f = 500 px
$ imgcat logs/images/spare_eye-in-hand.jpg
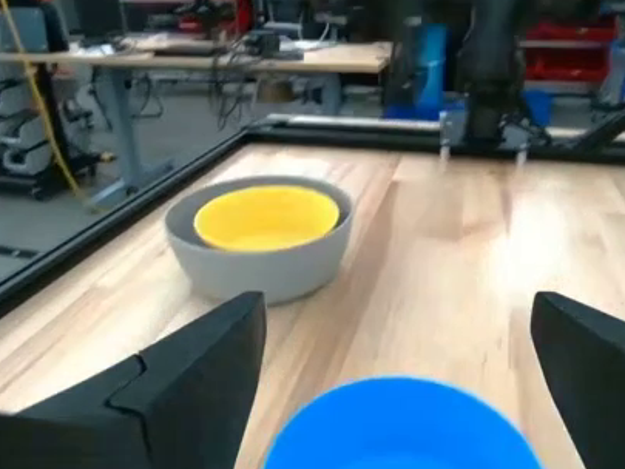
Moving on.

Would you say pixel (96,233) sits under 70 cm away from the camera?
Yes.
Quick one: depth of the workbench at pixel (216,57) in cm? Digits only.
215
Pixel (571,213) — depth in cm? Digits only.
52
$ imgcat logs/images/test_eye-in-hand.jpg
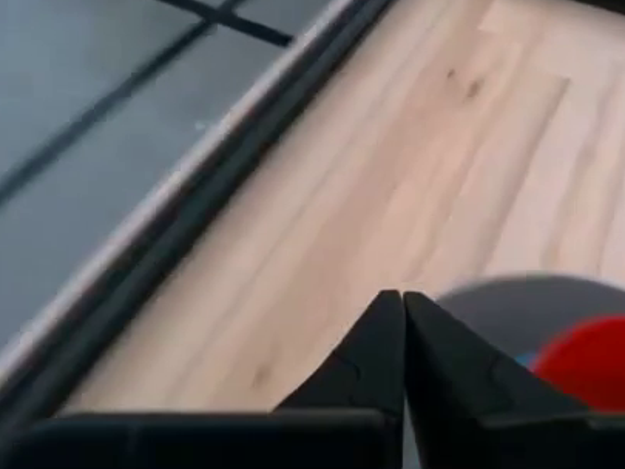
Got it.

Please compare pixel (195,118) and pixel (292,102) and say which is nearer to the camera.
pixel (292,102)
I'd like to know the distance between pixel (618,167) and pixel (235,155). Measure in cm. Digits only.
21
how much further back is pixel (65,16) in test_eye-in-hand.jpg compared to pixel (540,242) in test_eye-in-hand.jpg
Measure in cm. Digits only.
158
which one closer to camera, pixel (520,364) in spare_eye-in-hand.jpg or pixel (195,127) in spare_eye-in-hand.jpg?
pixel (520,364) in spare_eye-in-hand.jpg
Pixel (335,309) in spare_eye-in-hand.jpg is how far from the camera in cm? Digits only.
39
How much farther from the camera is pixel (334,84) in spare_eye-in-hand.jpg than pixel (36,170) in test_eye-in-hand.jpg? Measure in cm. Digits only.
87
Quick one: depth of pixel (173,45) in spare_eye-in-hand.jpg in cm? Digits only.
244
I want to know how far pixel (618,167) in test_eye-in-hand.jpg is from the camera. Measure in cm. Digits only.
27
